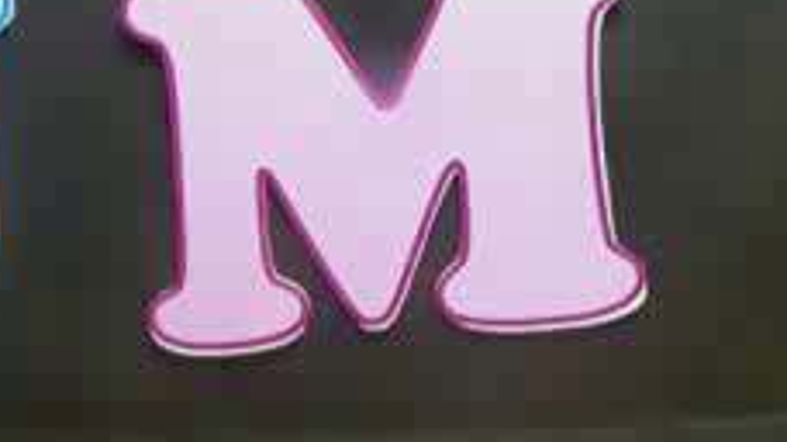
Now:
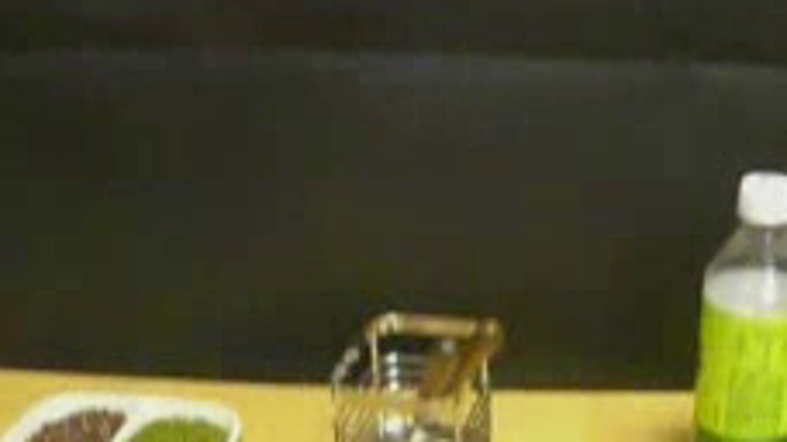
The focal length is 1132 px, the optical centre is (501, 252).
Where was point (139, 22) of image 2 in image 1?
[157, 406]
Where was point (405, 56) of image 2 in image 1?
[412, 432]
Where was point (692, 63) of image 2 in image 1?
[677, 417]
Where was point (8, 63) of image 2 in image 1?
[31, 432]
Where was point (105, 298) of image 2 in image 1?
out of view
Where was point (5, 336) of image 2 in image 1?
out of view
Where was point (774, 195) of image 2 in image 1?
out of view
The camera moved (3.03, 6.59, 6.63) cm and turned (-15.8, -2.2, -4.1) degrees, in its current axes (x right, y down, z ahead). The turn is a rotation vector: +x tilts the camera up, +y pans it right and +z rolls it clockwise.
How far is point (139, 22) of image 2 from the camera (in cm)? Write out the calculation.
In image 1: (157, 406)
Lens distortion: too large to triangulate
Depth ≈ 76.5 cm
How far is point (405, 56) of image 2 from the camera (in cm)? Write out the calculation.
In image 1: (412, 432)
Lens distortion: too large to triangulate
Depth ≈ 77.4 cm
